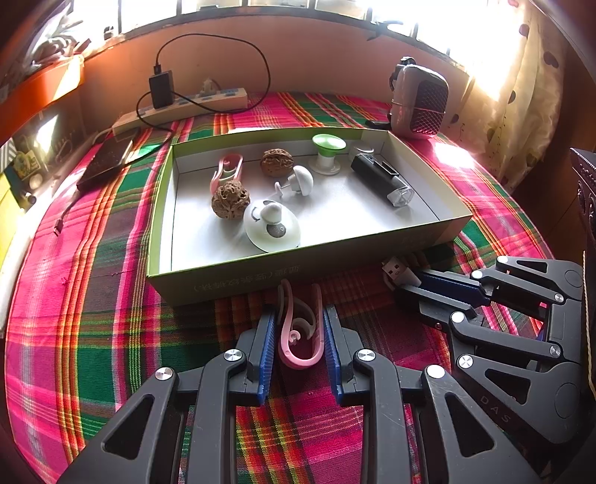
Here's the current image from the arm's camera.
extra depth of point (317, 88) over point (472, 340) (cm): 35.7
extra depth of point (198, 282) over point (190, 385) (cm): 4.6
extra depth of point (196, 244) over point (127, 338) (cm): 4.5
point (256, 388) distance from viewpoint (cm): 6.8
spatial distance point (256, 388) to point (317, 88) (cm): 57.3
